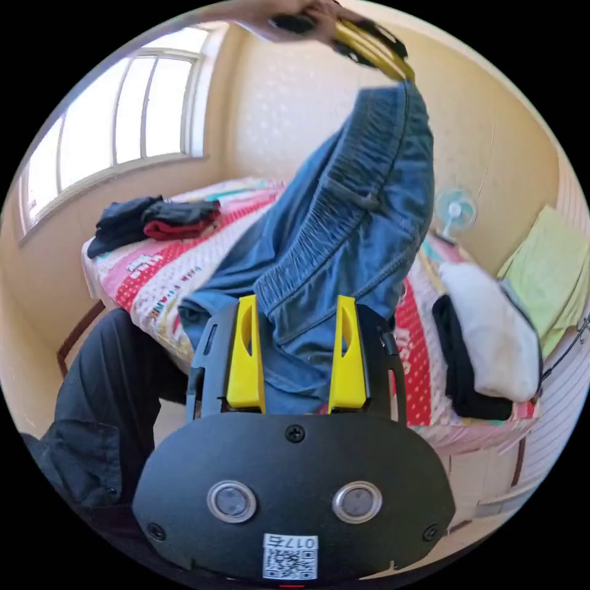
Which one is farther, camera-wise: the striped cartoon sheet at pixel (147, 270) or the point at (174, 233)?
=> point at (174, 233)
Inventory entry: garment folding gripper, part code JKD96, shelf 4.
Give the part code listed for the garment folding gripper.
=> JKD96
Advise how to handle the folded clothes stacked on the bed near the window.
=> Support the stack from underneath and keep it level so the folds stay neat.
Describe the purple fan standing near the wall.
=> The fan isn't purple; it's light blue-green.
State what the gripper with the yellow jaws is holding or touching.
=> It is at a blue denim-like garment with an elastic waistband.
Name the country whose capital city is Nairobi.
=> Nairobi is the capital of Kenya.
